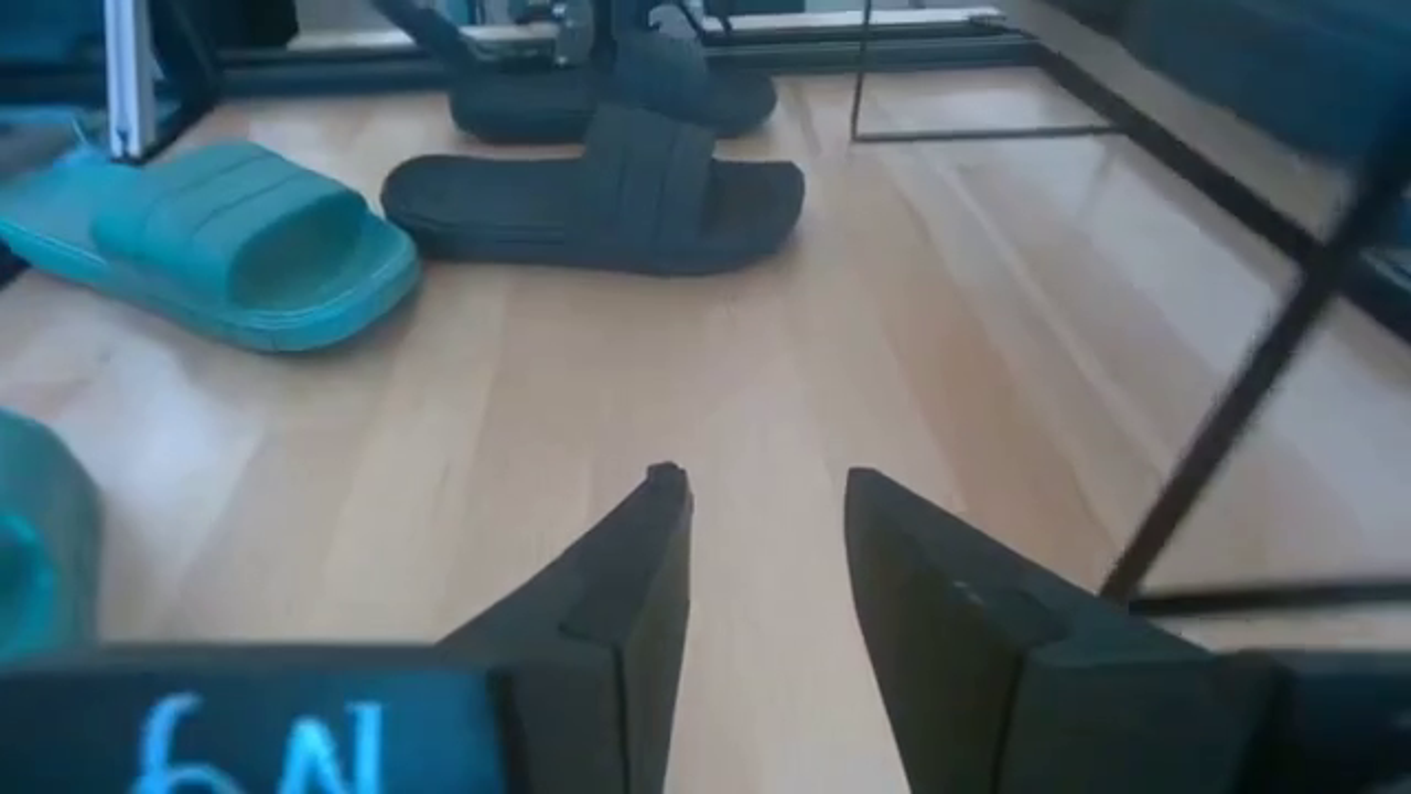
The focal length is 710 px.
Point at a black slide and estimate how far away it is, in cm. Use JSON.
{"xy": [640, 208], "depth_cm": 37.2}
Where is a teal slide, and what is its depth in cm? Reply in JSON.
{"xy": [217, 234], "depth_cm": 32.6}
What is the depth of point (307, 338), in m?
0.332
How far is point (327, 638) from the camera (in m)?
0.236
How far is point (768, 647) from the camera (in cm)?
23.1
